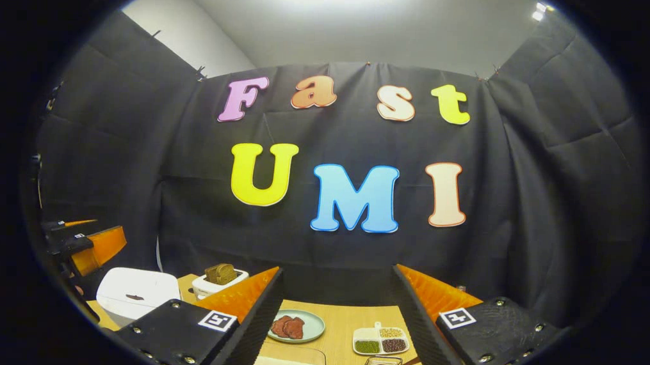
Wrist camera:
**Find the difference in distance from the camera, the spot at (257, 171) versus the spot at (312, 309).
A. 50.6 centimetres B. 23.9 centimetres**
B. 23.9 centimetres

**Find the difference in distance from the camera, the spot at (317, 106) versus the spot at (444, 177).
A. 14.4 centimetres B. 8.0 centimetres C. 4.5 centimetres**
A. 14.4 centimetres

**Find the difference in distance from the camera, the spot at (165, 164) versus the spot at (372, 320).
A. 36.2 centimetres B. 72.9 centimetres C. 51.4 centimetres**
A. 36.2 centimetres

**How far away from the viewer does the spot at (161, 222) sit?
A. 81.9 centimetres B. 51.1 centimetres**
A. 81.9 centimetres

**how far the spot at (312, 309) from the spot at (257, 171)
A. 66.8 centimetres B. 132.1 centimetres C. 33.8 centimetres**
A. 66.8 centimetres

